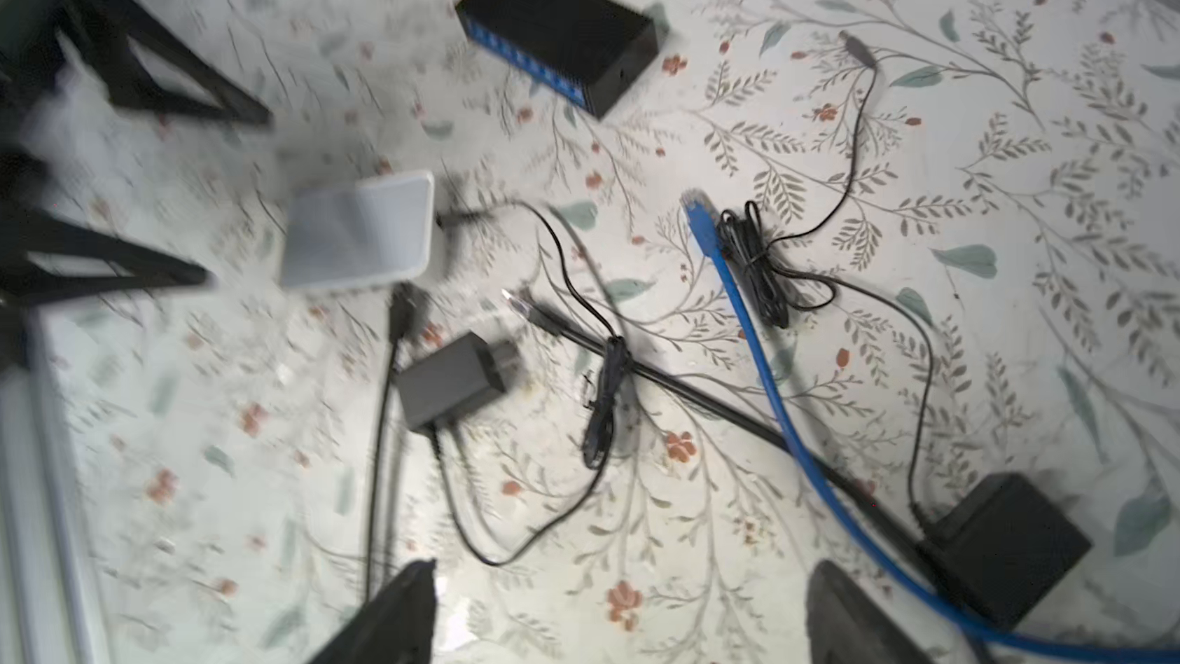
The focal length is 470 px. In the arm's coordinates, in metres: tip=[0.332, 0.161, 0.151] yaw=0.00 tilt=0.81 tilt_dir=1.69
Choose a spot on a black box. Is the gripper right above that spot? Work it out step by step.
Black box: pixel (559, 31)
Going straight down, the gripper lands at: (655, 529)
Gap right in the image ~ -0.056 m
Gap up in the image ~ 0.295 m
Image right, in the arm's axes = (cos(yaw), sin(yaw)) = (cos(0.00), sin(0.00)) = (1.000, 0.000)
Image up, in the arm's axes = (-sin(yaw), cos(yaw)) = (0.000, 1.000)
Move = gap right * image right + gap up * image up = -0.056 * (1.000, 0.000) + 0.295 * (0.000, 1.000) = (-0.056, 0.295) m
Target = tip + move = (0.332, 0.161) + (-0.056, 0.295) = (0.276, 0.456) m
Length of the move = sqrt((-0.056)**2 + 0.295**2) = 0.300 m
Lined up (within 0.02 m)? 0.300 >= 0.02, so no
